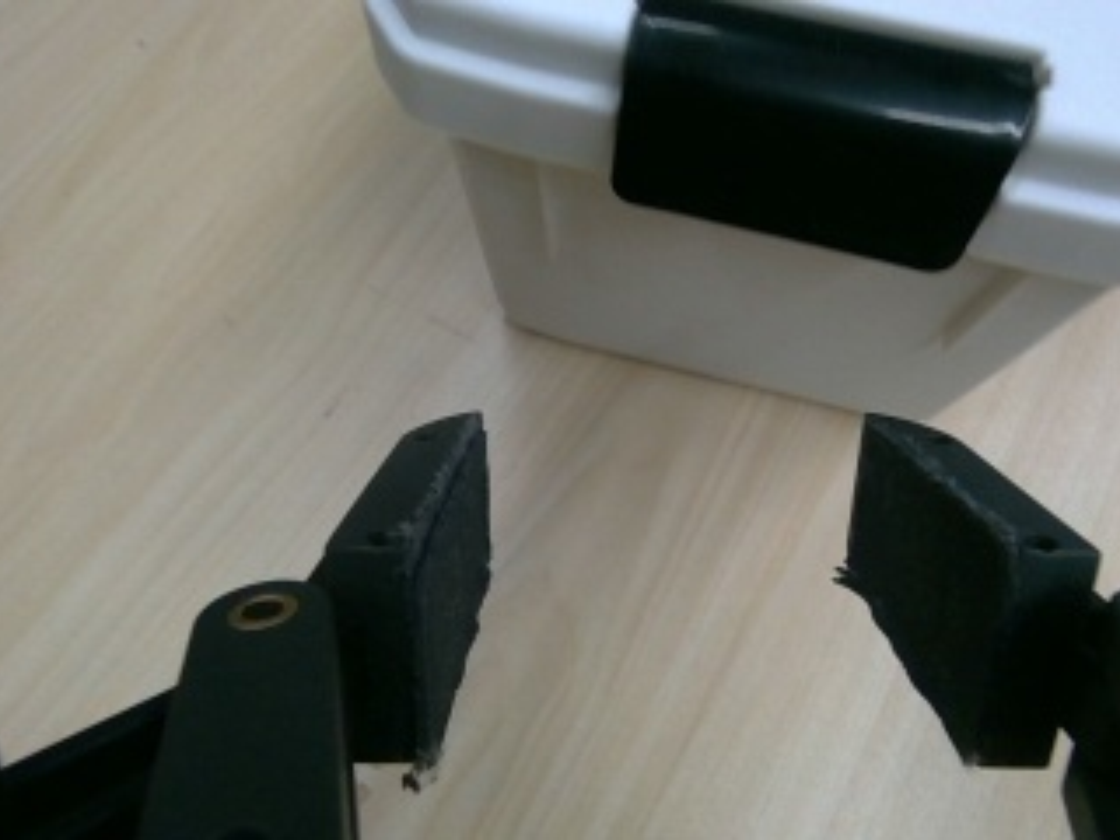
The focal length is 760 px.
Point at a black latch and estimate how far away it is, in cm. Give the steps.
Position in the image: (813, 131)
Endpoints: (626, 98), (1007, 171)
Apparent span = √((1007 − 626)² + (171 − 98)²) = 388 px
Real span ≈ 6.6 cm
Depth = focal length × real span ÷ apparent span = 760 × 6.6 ÷ 388 = 12.9 cm
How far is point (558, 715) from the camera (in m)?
0.23
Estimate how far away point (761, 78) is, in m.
0.13
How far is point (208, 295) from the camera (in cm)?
27.4
